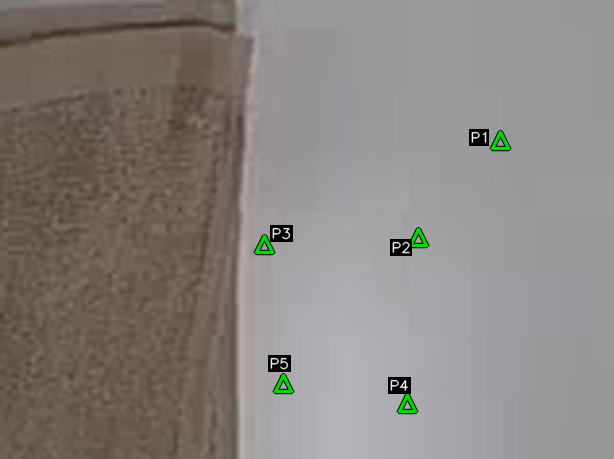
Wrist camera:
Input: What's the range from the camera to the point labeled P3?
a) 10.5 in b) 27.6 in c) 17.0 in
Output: a) 10.5 in
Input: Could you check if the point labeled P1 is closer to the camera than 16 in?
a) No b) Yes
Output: b) Yes
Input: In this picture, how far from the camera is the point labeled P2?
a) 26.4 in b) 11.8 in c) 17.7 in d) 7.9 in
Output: b) 11.8 in
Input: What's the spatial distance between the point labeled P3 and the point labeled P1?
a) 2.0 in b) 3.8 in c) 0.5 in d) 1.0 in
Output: b) 3.8 in
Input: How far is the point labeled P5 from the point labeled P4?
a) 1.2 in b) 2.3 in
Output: b) 2.3 in
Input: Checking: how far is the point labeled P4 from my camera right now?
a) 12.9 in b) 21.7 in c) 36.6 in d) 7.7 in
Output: a) 12.9 in
